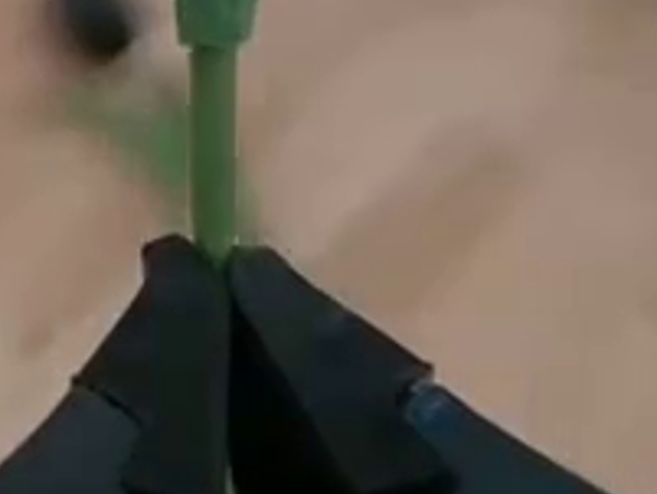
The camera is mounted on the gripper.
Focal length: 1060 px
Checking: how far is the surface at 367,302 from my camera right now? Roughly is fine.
Depth: 45 cm.
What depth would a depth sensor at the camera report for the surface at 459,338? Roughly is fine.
The surface at 459,338 sits about 46 cm away.
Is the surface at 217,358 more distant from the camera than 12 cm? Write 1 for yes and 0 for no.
0
